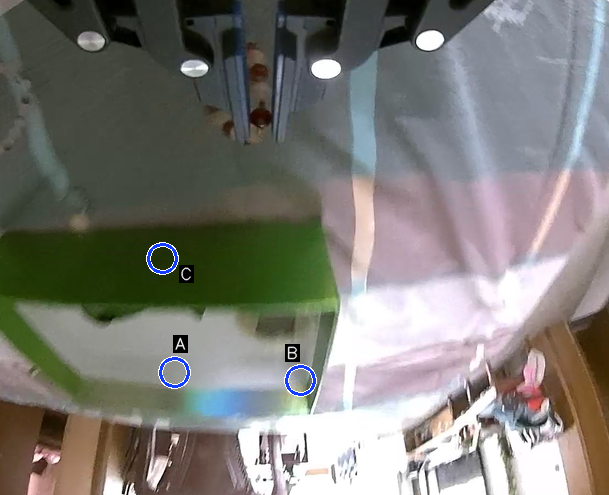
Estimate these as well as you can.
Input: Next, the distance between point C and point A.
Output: That's roughly 20.4 cm.
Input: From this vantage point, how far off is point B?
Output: Roughly 34.6 cm from the viewpoint.
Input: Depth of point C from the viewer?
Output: Depth: 19.9 cm.
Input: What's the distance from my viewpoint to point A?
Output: Roughly 34.1 cm.
